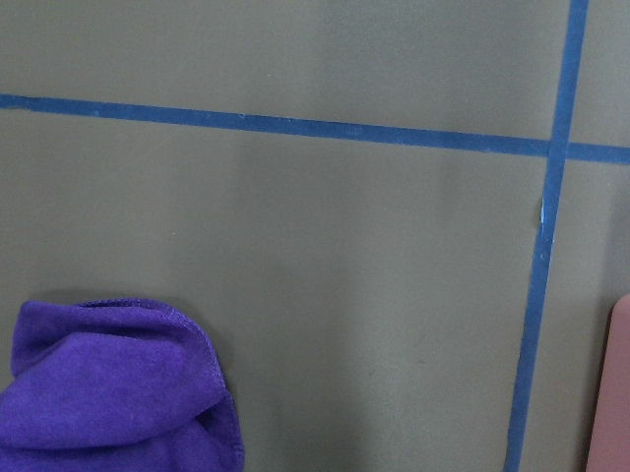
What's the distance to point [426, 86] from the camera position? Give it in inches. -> Roughly 10.8 in.
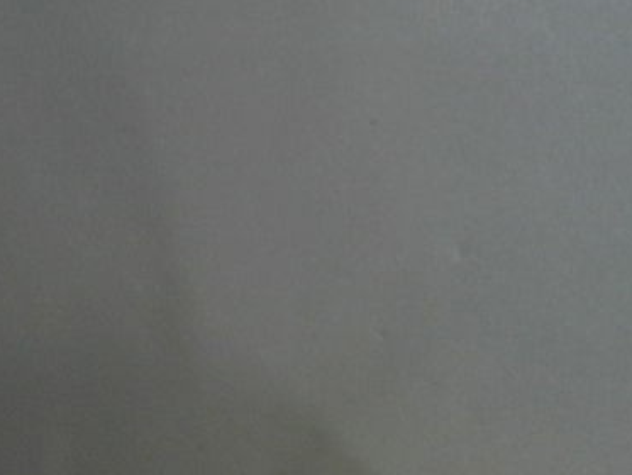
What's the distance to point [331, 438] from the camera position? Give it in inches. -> Roughly 7.8 in.
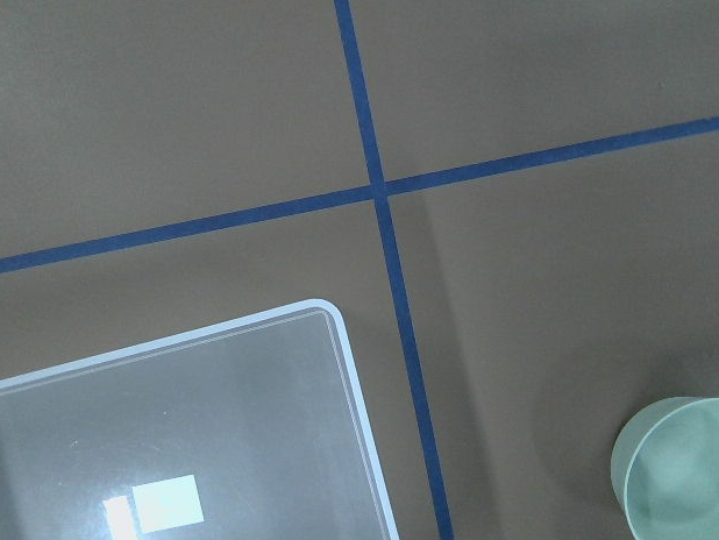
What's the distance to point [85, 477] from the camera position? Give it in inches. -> Roughly 14.8 in.
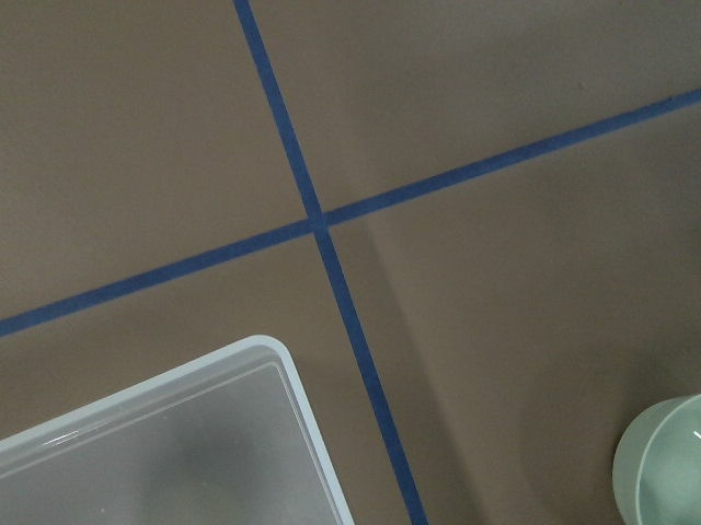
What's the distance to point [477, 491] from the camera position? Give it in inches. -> Roughly 12.7 in.
